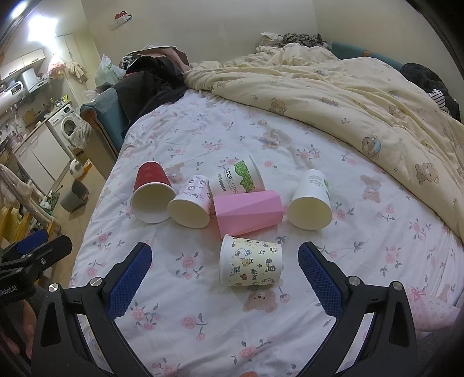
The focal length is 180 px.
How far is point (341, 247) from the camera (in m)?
0.220
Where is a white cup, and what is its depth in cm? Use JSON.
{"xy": [190, 207], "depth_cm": 26.6}
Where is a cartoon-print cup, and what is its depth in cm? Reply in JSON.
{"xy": [247, 262], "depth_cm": 18.8}
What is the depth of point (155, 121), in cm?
60.2
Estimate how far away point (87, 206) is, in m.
1.145
